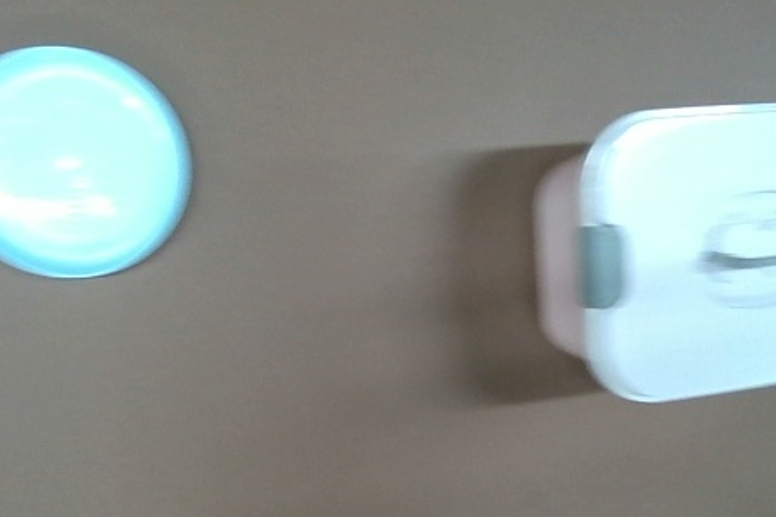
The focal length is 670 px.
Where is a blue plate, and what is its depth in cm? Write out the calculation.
Pixel: (62, 159)
Opposite edges: (62, 47), (62, 278)
Span in the image = 278 − 47 = 231 px
Physical span ≈ 18.7 cm
Depth = focal length × physical span ÷ span in the image = 670 × 18.7 ÷ 231 = 54.2 cm
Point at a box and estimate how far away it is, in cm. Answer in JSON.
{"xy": [749, 254], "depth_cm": 56.5}
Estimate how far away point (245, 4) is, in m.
0.578
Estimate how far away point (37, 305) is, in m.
0.570
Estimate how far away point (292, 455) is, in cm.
64.4
